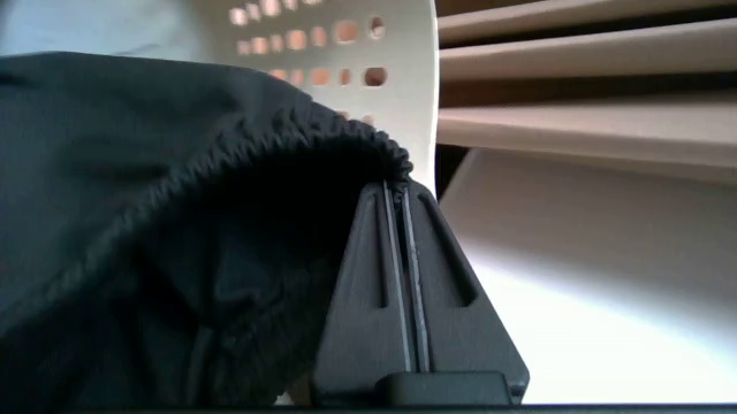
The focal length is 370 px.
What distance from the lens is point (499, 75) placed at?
0.450 meters

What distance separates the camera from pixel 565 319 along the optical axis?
0.474 m

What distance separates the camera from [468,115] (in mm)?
478
